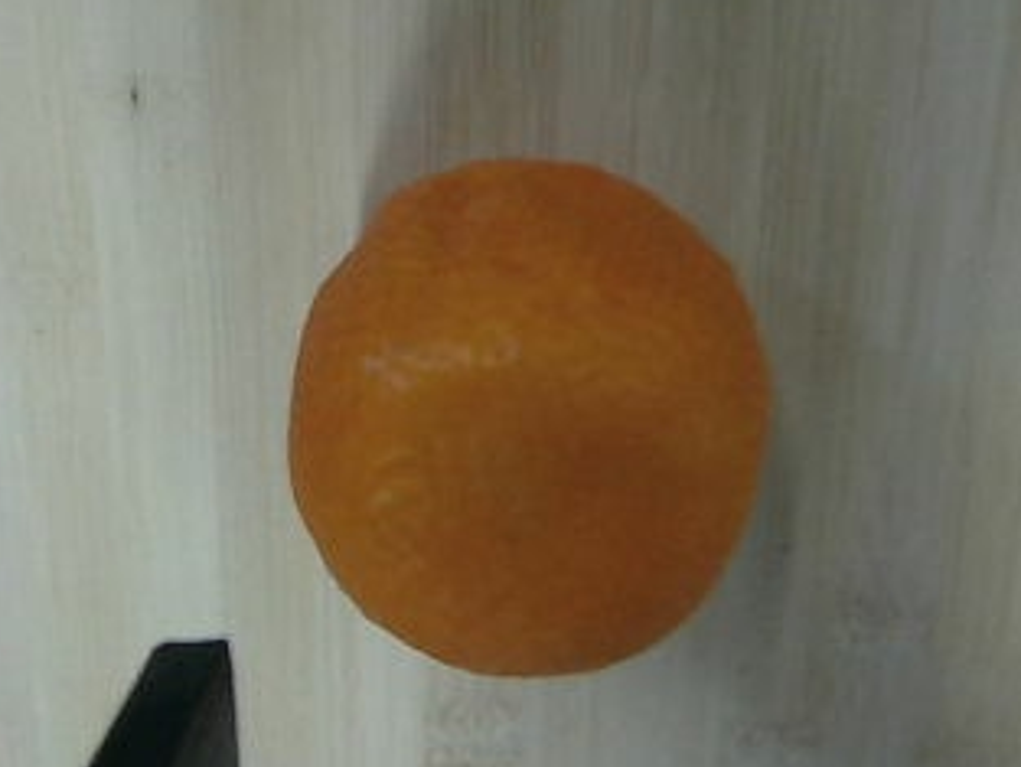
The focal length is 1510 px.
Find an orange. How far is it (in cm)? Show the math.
Location: (533, 370)
Opposite edges: (291, 417), (768, 417)
Apparent size = 768 − 291 = 477 px
Real size ≈ 6.9 cm
Distance from the camera = focal length × real size / apparent size = 1510 × 6.9 / 477 = 21.8 cm
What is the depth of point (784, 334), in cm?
27.0
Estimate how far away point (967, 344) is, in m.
0.270
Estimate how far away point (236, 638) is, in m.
0.297
